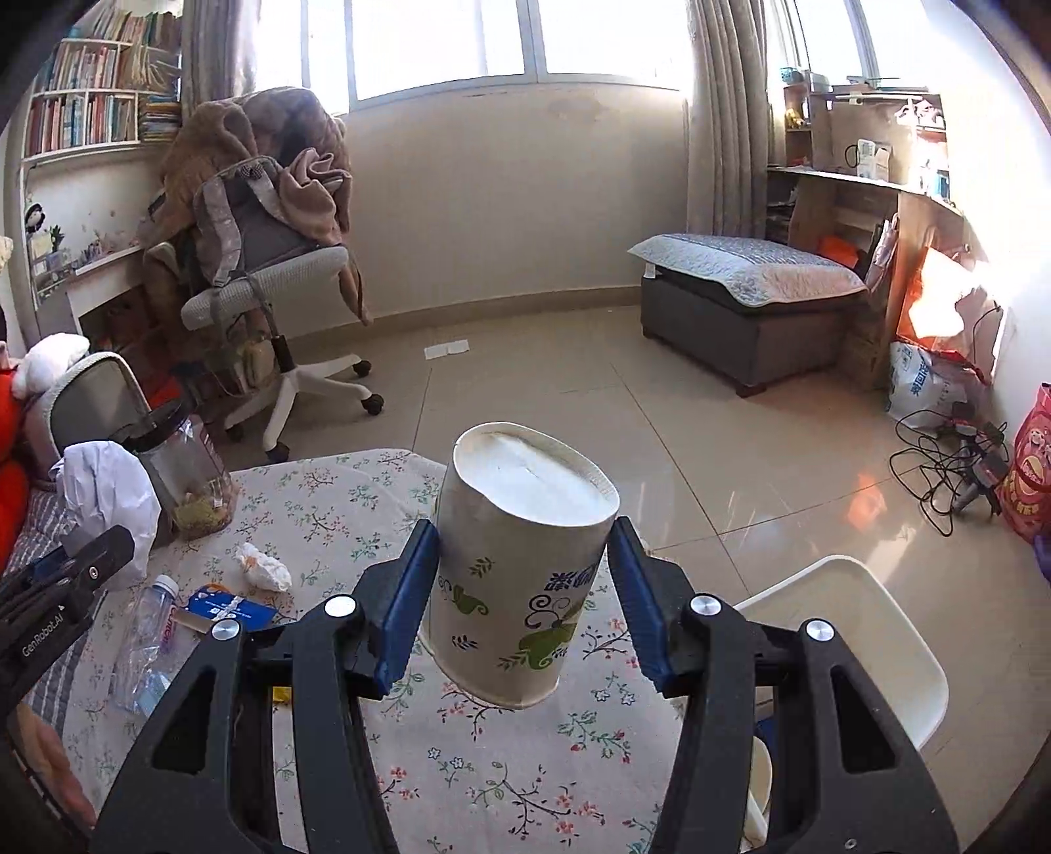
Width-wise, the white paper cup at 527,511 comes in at 4.6 centimeters.
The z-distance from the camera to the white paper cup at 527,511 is 10.0 centimeters.
